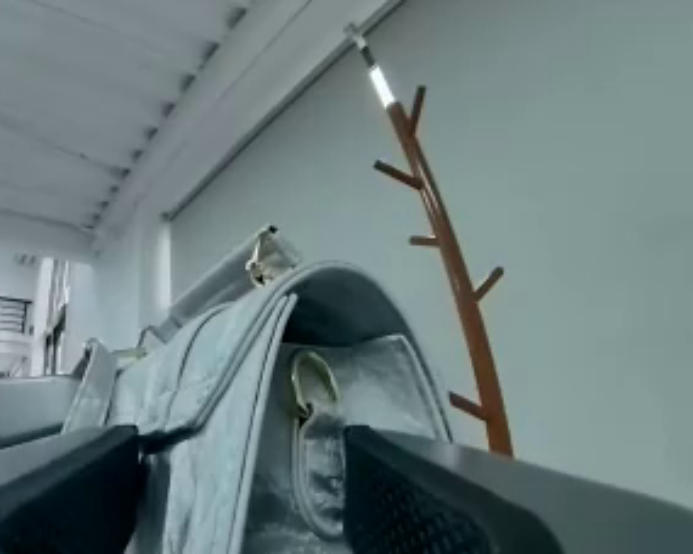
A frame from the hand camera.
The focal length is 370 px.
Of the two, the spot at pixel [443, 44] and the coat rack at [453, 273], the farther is the spot at pixel [443, 44].
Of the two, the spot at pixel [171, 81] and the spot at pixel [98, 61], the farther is the spot at pixel [171, 81].
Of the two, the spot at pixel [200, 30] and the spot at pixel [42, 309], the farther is the spot at pixel [42, 309].
